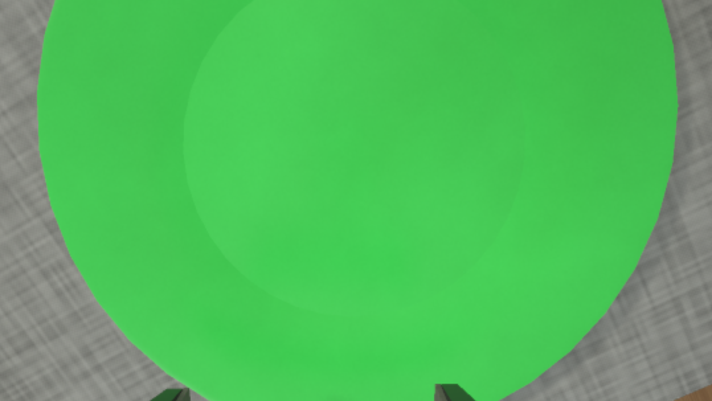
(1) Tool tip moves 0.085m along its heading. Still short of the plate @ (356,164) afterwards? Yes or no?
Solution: No.
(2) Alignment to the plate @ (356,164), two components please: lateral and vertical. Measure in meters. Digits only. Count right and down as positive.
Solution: (0.015, -0.069)
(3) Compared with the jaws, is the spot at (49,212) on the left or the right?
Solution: left
